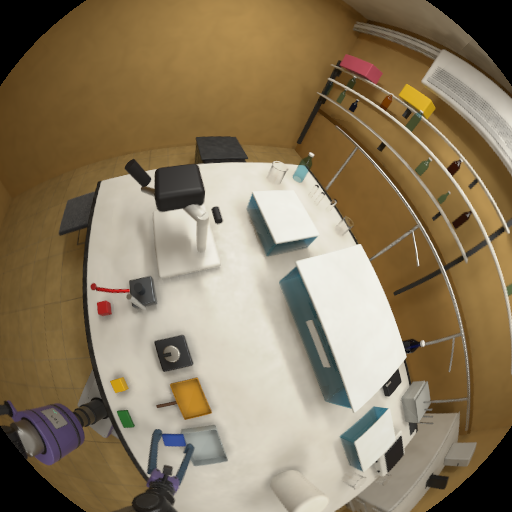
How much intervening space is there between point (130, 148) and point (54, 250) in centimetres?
196.9

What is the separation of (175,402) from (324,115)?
4.07m

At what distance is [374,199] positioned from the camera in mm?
2223

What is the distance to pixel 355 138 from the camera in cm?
219.1

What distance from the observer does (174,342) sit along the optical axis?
2.170 feet

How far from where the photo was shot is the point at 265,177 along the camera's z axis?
137.3cm

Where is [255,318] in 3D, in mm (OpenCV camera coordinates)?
(-2, 301, 858)

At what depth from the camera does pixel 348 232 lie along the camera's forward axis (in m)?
1.35

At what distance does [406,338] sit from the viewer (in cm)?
195.0

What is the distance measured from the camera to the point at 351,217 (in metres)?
2.70

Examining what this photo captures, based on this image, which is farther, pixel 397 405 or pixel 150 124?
pixel 150 124

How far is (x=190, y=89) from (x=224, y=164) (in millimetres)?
1853

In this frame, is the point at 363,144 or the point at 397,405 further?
the point at 363,144

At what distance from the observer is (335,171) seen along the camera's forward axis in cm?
274.7

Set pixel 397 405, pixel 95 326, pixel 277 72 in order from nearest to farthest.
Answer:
pixel 95 326 → pixel 397 405 → pixel 277 72

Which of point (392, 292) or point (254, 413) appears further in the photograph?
point (392, 292)

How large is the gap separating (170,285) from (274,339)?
1.852 ft

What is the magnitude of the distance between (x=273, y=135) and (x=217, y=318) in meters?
3.51

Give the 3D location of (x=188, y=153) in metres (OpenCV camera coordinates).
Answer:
(-1.105, -1.678, 2.574)

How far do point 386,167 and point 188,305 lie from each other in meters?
2.88

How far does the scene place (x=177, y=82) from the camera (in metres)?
1.59

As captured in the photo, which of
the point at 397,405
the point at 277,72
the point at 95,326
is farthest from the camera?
the point at 277,72

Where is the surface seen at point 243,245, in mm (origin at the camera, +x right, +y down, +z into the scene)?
(-70, -58, 1028)
